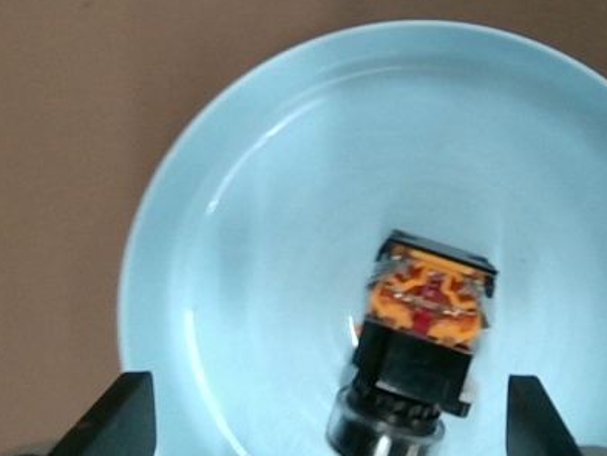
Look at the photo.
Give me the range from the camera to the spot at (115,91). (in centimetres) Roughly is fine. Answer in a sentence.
Measured from the camera, the spot at (115,91) is 21cm away.

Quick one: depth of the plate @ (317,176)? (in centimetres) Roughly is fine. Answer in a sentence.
The plate @ (317,176) lies at roughly 19cm from the camera.

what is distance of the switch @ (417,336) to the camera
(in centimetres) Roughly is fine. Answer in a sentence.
The switch @ (417,336) has a depth from the camera of 17cm.

